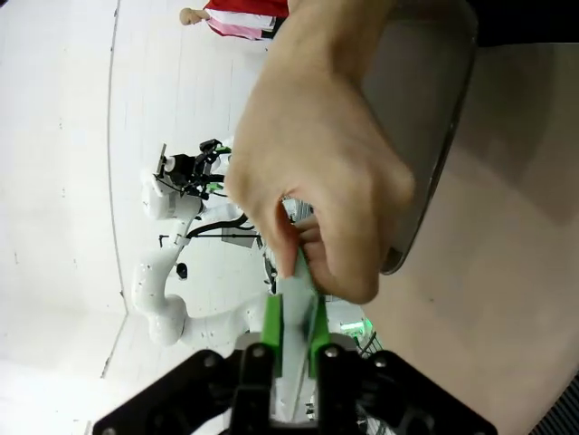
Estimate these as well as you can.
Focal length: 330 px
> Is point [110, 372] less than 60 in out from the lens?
no
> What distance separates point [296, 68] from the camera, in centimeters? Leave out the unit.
16.1
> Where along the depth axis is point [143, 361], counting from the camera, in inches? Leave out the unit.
111.2
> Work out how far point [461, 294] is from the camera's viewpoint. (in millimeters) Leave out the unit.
438
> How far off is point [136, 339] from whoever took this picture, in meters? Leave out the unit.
3.090
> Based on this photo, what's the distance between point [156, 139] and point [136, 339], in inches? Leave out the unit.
82.3
